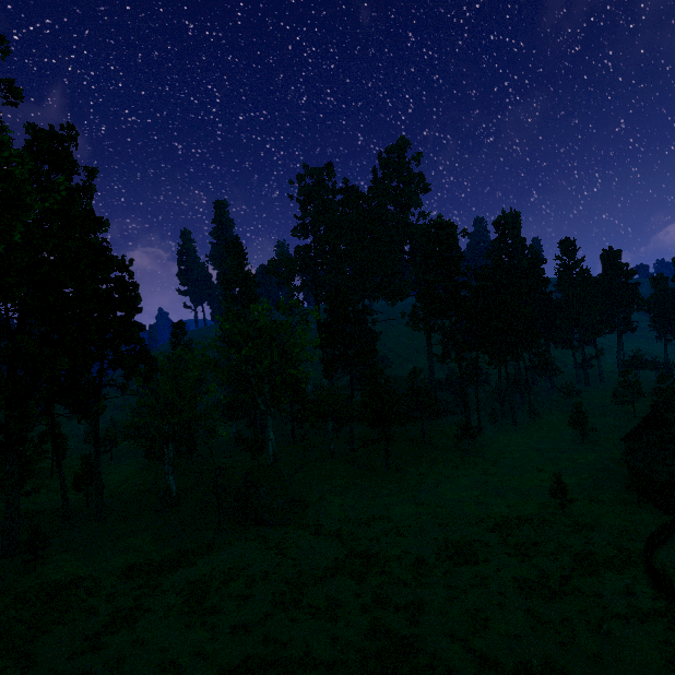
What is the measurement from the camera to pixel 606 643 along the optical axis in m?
17.4

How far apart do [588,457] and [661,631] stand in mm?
32054

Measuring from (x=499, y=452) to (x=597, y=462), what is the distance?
11645 millimetres

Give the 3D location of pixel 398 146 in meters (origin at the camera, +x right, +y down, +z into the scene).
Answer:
(13.22, -41.60, 76.45)

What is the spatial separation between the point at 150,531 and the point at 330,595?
22.3m

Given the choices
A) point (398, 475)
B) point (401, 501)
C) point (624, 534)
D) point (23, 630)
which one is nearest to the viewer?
point (23, 630)

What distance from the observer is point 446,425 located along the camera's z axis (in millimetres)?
61979

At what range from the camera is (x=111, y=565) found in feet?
98.8

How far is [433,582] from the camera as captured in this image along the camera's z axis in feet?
79.8

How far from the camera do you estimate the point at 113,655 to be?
63.5ft

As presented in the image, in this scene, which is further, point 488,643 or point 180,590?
point 180,590

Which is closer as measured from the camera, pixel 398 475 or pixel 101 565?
pixel 101 565

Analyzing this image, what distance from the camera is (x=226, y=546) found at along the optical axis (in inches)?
1222

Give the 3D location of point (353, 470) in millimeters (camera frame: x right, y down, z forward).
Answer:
(2070, 17528, 46169)

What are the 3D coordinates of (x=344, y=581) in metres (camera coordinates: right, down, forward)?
(0.49, 17.25, 24.72)

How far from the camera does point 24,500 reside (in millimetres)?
42992

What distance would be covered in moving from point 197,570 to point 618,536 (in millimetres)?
33145

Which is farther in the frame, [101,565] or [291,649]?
[101,565]

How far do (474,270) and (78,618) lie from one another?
71.3 meters

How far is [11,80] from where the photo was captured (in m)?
20.4

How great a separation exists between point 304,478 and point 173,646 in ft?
80.0

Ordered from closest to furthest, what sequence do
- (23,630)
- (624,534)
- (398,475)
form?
(23,630)
(624,534)
(398,475)

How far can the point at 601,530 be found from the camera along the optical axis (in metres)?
29.1
